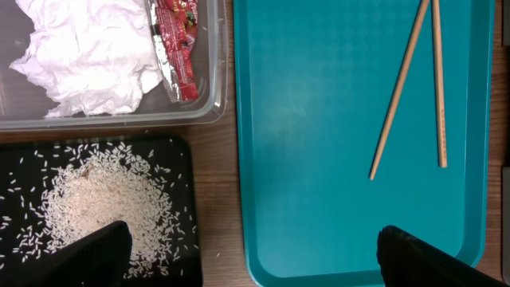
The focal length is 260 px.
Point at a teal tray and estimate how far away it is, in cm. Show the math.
Position in the image: (321, 48)
Edges: (239, 143), (487, 143)
Size in pixels = 487 - 239 = 248 px
Real size ≈ 30.3 cm
Depth = focal length * real size / size in pixels = 260 * 30.3 / 248 = 31.8 cm
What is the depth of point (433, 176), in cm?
32.5
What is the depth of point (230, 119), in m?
0.306
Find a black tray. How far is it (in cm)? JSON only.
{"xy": [172, 155], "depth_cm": 30.3}
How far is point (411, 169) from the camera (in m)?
0.322
